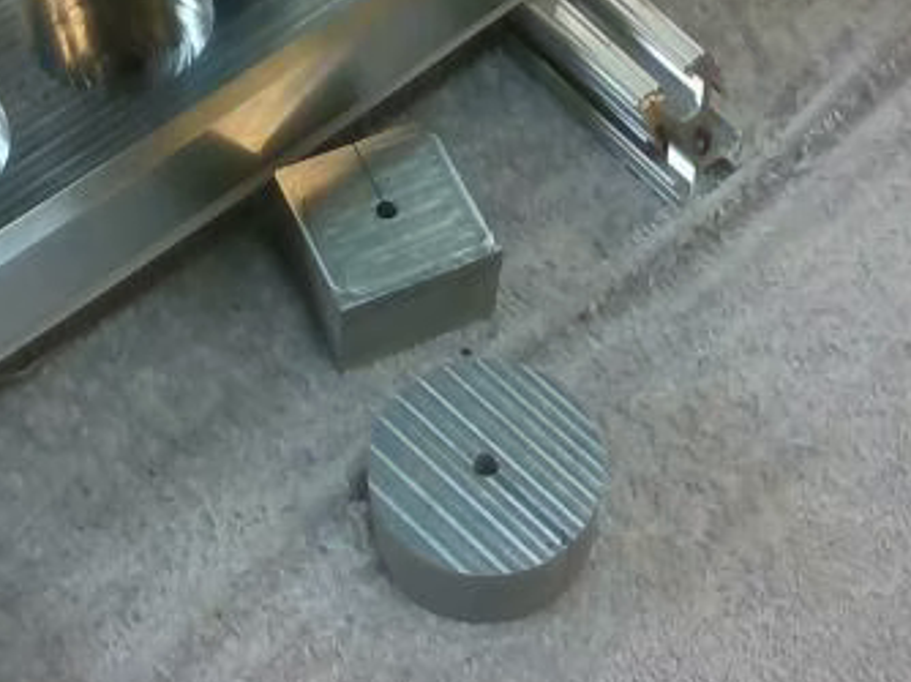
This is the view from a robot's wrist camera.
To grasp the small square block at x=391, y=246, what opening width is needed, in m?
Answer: approximately 0.043 meters
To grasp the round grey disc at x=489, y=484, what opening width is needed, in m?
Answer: approximately 0.050 meters
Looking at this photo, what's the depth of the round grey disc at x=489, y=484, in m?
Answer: approximately 0.340 meters
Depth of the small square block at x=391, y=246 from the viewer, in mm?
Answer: approximately 364 millimeters
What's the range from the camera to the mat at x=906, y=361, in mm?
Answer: approximately 386 millimeters
